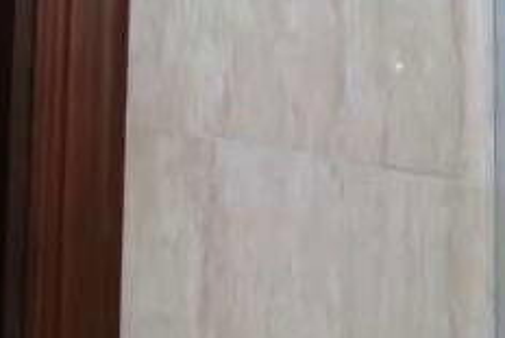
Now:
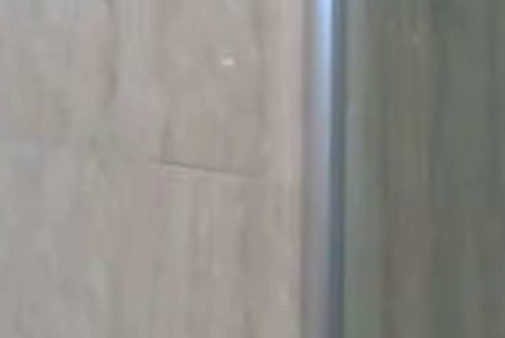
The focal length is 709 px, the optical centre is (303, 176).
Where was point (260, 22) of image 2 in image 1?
[458, 25]
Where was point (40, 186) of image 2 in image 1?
[284, 191]
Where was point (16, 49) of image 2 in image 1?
[263, 55]
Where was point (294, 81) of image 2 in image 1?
[487, 83]
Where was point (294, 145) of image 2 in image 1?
[488, 147]
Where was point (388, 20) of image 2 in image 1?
out of view
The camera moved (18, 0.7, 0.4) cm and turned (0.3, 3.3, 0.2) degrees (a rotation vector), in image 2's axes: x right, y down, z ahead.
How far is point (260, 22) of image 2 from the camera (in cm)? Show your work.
Same point in image 1: (458, 25)
Lens distortion: small, but non-square pixels can throw off triangulation
Estimated depth ≈ 81.7 cm
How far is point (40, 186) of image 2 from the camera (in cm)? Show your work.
Same point in image 1: (284, 191)
Lens distortion: small
With the camera's turn undone = (284, 191) rotated by (-0.3, -3.3, -0.2) degrees = (243, 195)
Shift in x = 243 − 40 = 203 px
Pixels from centre = 243 − 303 = -60 px
Depth = (focal length × move right − pixels from centre × move ahead) ÷ shift = (709 × 18 − (-60) × 0.4) ÷ 203 = (12762 − (-24)) ÷ 203 = 12786 ÷ 203 = 63.0 cm
